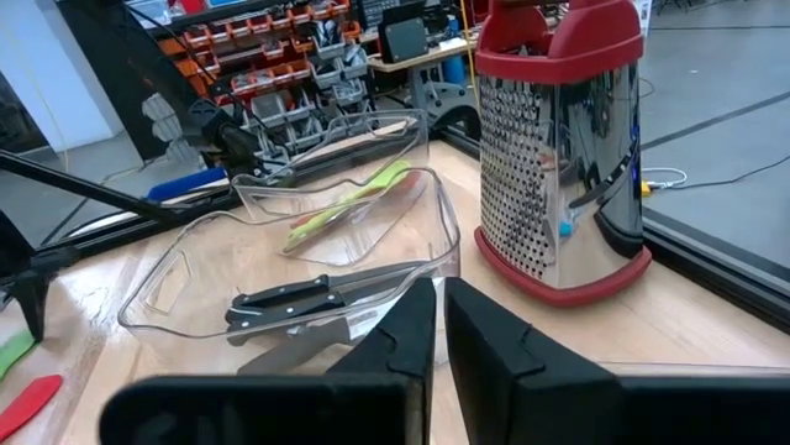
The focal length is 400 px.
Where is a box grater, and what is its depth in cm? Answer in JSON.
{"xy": [562, 141], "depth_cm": 28.2}
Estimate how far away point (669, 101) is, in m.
2.691
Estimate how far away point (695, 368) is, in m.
0.268
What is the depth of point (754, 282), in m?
0.303
